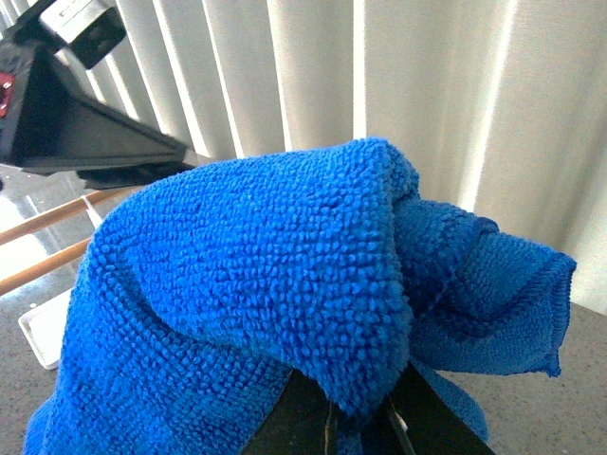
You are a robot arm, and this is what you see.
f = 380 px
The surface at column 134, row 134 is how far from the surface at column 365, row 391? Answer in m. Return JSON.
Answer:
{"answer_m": 0.168}
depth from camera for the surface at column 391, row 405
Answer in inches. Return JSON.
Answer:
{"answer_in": 2.5}
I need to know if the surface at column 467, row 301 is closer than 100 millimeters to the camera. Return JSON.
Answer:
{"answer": true}
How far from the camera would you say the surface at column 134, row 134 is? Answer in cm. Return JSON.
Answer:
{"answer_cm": 18.3}
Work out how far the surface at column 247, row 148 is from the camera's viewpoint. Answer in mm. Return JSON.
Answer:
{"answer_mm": 752}
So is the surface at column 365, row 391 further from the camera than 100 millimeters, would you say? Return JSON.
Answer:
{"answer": false}
